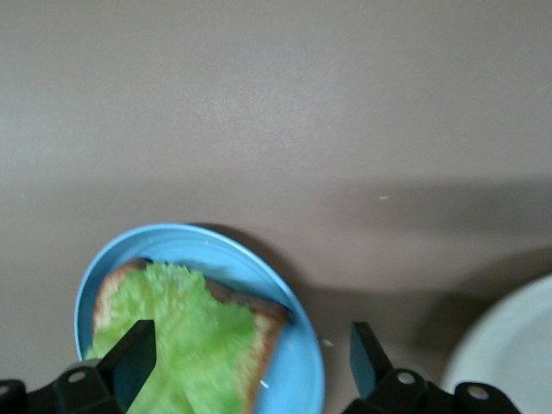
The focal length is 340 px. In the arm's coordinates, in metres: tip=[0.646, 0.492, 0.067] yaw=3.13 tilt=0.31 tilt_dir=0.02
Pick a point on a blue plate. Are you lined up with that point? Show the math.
Blue plate: at (285, 390)
Going straight down, the gripper lands at: (297, 275)
Error right in the image ≈ -0.010 m
Error up in the image ≈ -0.093 m
Image right, in the arm's axes = (cos(yaw), sin(yaw)) = (cos(3.13), sin(3.13)) = (-1.000, 0.012)
Image up, in the arm's axes = (-sin(yaw), cos(yaw)) = (-0.012, -1.000)
Move = error right × image right + error up × image up = -0.010 × (-1.000, 0.012) + (-0.093) × (-0.012, -1.000) = (0.011, 0.093) m
New position = tip + move = (0.646, 0.492) + (0.011, 0.093) = (0.657, 0.585) m
Distance to move = √(0.011² + 0.093²) = 0.094 m
Lined up (within 0.02 m)? 0.094 ≥ 0.02, so no
